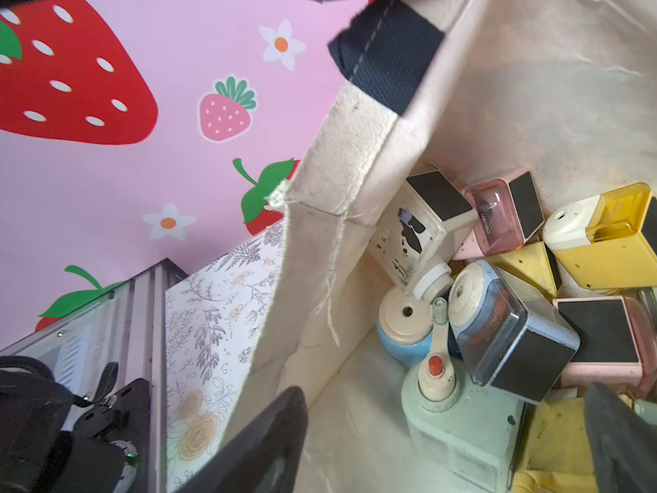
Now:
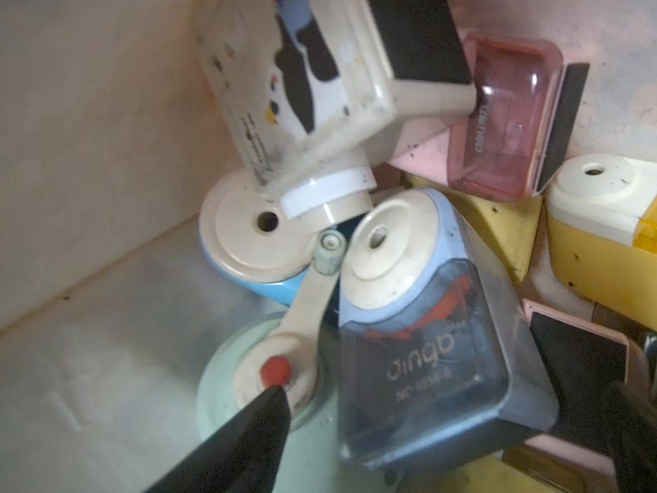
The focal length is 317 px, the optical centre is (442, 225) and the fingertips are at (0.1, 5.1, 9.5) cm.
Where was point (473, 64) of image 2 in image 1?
[472, 200]
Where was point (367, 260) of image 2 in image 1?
[457, 302]
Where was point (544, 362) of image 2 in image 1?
[568, 321]
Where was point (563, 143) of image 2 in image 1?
[534, 211]
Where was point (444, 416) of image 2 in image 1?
[508, 342]
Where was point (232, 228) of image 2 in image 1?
[393, 318]
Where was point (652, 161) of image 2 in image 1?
[590, 196]
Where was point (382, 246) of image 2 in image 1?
[462, 293]
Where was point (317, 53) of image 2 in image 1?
[416, 225]
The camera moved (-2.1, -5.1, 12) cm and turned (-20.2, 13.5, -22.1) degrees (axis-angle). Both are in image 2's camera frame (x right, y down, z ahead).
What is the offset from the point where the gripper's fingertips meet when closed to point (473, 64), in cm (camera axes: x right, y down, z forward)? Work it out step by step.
In image 1: (472, 200)
Lens distortion: small
Corrected for the turn = (472, 200) rotated by (20.2, -13.5, 22.1) degrees = (428, 81)
Shift in x = 428 − 473 = -45 px
Pixels from centre = 428 − 442 = -14 px
Depth = (focal length × move right − pixels from centre × move ahead) ÷ shift = (317 × (-2.1) − (-14) × 12) ÷ (-45) = (-665.7 − (-168)) ÷ (-45) = -497.7 ÷ (-45) = 11.1 cm
Right of the camera ≈ 1.1 cm
Down from the camera ≈ -5.3 cm
From the fingertips = (right, down, depth) − fingertips = (1.1, -5.3, 11.1) − (0.1, 5.1, 9.5) = (1.0, -10.4, 1.6) cm
Is that point where the fingertips would close? no
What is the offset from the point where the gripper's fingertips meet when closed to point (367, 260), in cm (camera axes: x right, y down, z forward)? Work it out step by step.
In image 1: (457, 302)
Lens distortion: small, but non-square pixels can throw off triangulation
Estimated depth ≈ 11.6 cm
Right of the camera = (x − centre x) × depth ÷ focal length = (367 − 442) × 11.6 ÷ 317 = -2.7 cm
Down from the camera = (y − centre y) × depth ÷ focal length = (260 − 225) × 11.6 ÷ 317 = 1.3 cm
From the fingertips = (right, down, depth) − fingertips = (-2.7, 1.3, 11.6) − (0.1, 5.1, 9.5) = (-2.8, -3.8, 2.1) cm
Is that point where the fingertips would close? no
